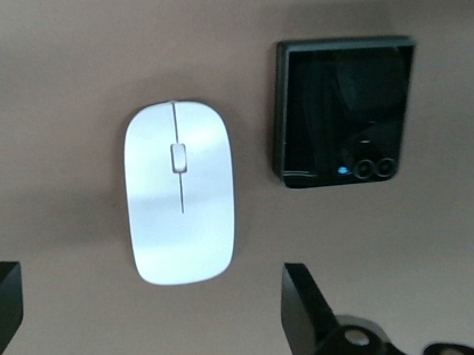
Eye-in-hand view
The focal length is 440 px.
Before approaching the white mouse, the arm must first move one centimetre right and two centimetres up.
